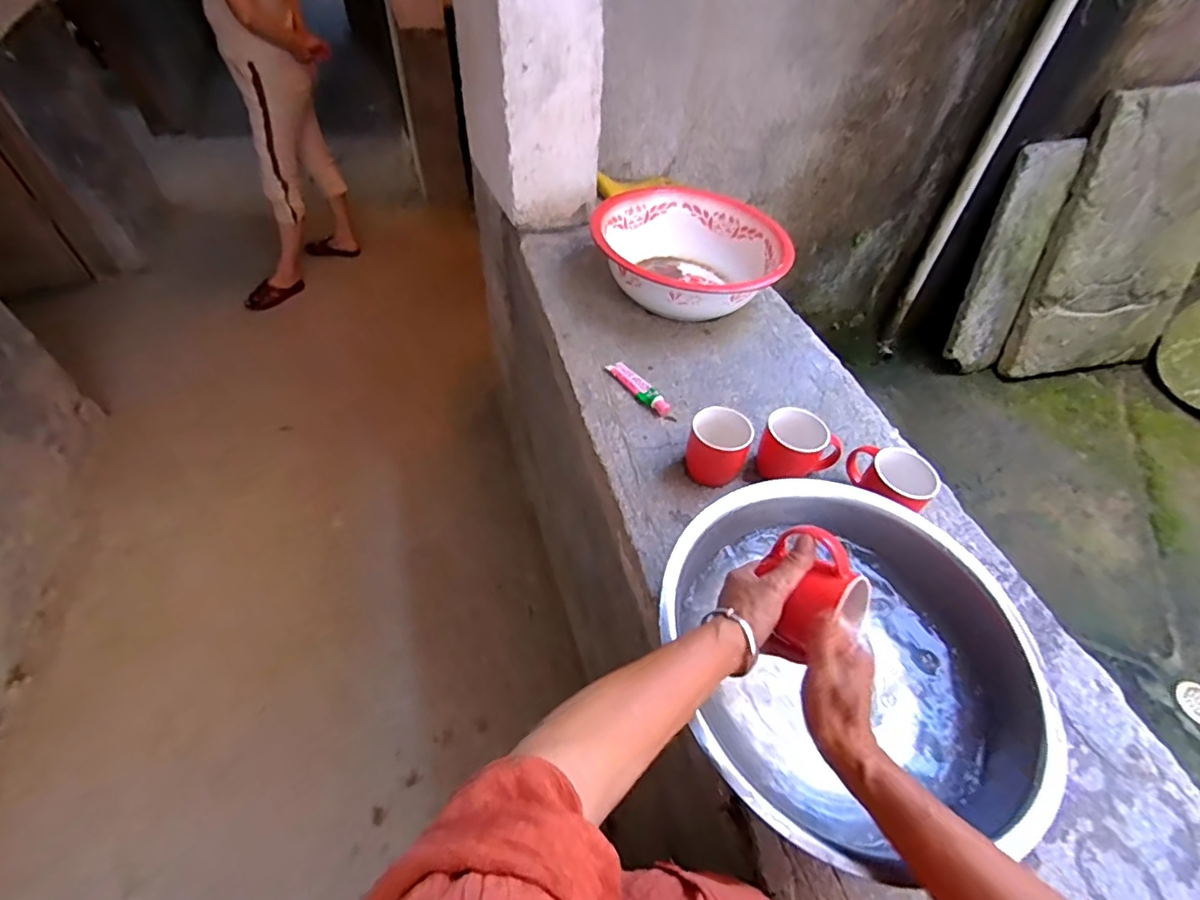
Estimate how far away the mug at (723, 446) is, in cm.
75.0
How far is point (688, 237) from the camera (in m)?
0.974
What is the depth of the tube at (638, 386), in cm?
87.3
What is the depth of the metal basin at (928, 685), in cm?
55.6
